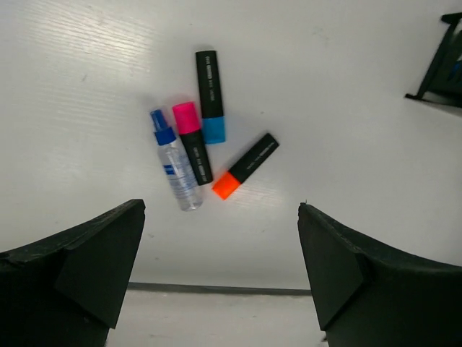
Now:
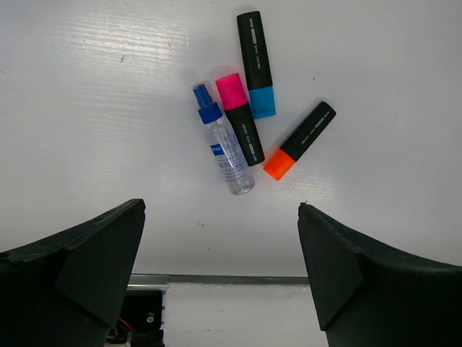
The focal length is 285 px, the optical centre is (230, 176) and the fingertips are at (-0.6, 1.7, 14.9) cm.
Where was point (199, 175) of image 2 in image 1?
[151, 191]
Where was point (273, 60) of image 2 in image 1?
[226, 94]
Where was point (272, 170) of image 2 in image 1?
[219, 190]
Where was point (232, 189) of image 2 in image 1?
[182, 206]
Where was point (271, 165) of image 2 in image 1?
[219, 186]
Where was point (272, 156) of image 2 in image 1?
[220, 178]
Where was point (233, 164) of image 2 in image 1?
[184, 183]
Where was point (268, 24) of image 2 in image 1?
[224, 62]
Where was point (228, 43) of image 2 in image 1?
[186, 75]
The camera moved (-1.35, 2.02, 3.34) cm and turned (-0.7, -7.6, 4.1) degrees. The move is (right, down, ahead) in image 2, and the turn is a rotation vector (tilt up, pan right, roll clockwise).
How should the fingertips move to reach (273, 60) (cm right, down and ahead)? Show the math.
Same point in image 1: (226, 94)
Lens distortion: small
Corrected for the turn = (226, 94) rotated by (0.7, 7.6, -4.1) degrees = (258, 89)
Shift in y = 89 − 60 = 29 px
Pixels from centre = 89 − 176 = -87 px
Depth = (focal length × move down − pixels from centre × move ahead) / shift = (285 × 2.02 − (-87) × 3.34) / 29 = (575.7 − (-290.58)) / 29 = 866.28 / 29 = 29.9 cm
Right of the camera = (x − centre x) × depth / focal length = (273 − 230) × 29.9 / 285 = 4.5 cm
Down from the camera = (y − centre y) × depth / focal length = (60 − 176) × 29.9 / 285 = -12.2 cm
Offset = (right, down, depth) − fingertips = (4.5, -12.2, 29.9) − (-0.6, 1.7, 14.9) = (5.1, -13.9, 15.0) cm
Would closing now pinch that exact spot? no
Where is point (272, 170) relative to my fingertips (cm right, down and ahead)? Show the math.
Same point in image 1: (219, 190)
Lens distortion: small
Corrected for the turn = (219, 190) rotated by (0.7, 7.6, -4.1) degrees = (258, 186)
Shift in y = 186 − 170 = 16 px
Pixels from centre = 186 − 176 = 10 px
Depth = (focal length × move down − pixels from centre × move ahead) / shift = (285 × 2.02 − 10 × 3.34) / 16 = (575.7 − 33.4) / 16 = 542.3 / 16 = 33.9 cm
Right of the camera = (x − centre x) × depth / focal length = (272 − 230) × 33.9 / 285 = 5.0 cm
Down from the camera = (y − centre y) × depth / focal length = (170 − 176) × 33.9 / 285 = -0.7 cm
Offset = (right, down, depth) − fingertips = (5.0, -0.7, 33.9) − (-0.6, 1.7, 14.9) = (5.6, -2.4, 19.0) cm
Would closing now pinch that exact spot? no
